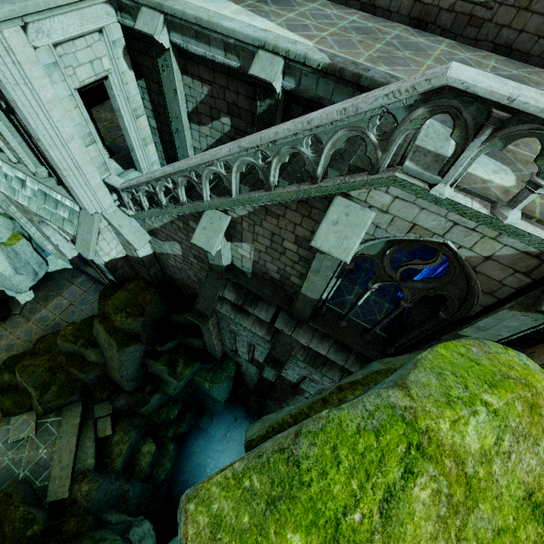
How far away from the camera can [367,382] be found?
420 centimetres

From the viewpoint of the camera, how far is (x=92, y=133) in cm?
805

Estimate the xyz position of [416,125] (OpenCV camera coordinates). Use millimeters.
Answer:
(1869, -1891, 3508)

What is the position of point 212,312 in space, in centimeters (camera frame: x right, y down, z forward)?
(-215, 147, 992)

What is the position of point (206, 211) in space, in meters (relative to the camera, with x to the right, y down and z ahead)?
(-1.75, -1.63, 7.30)

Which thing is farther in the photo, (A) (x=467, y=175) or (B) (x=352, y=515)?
(A) (x=467, y=175)

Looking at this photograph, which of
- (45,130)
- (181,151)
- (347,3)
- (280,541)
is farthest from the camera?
(181,151)

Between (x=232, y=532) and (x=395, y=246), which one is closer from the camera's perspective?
(x=232, y=532)

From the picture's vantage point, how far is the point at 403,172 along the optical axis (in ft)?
13.2

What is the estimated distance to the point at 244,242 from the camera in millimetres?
7793

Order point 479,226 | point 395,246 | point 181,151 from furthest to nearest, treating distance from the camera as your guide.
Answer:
1. point 181,151
2. point 395,246
3. point 479,226

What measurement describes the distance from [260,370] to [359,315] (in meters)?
6.68

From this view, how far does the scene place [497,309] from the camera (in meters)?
4.55

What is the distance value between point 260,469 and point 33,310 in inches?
724

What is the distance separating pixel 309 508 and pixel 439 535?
3.96ft

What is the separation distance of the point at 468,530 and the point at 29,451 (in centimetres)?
1655

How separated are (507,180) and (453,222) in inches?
41.1

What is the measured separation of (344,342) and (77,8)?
10.8 metres

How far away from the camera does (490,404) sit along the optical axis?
2.73m

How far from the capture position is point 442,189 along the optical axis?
12.5ft

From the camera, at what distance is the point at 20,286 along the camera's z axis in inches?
563

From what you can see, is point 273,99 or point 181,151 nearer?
point 273,99

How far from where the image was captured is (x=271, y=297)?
8.57 m
